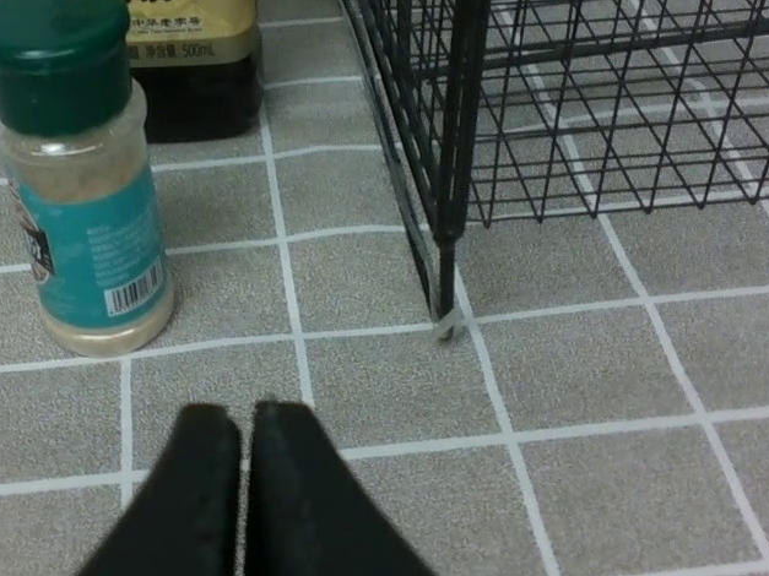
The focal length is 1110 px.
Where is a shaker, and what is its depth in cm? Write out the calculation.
Position in the image: (75, 172)
Edge pixels: (8, 179), (146, 151)
Span in the image = sqrt((146 - 8)**2 + (179 - 151)**2) = 141 px
Physical span ~ 3.3 cm
Distance from the camera = focal length * physical span / span in the image = 1110 * 3.3 / 141 = 26.0 cm
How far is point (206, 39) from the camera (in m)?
0.338
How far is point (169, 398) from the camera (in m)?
0.290
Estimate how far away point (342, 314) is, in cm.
30.7
